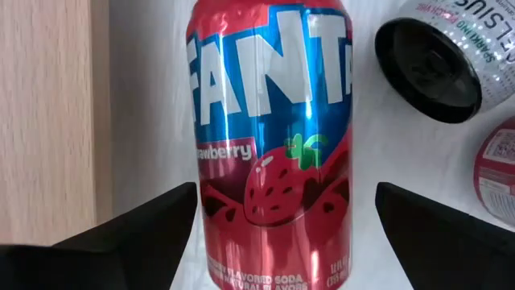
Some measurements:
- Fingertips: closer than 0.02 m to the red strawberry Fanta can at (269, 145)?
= No.
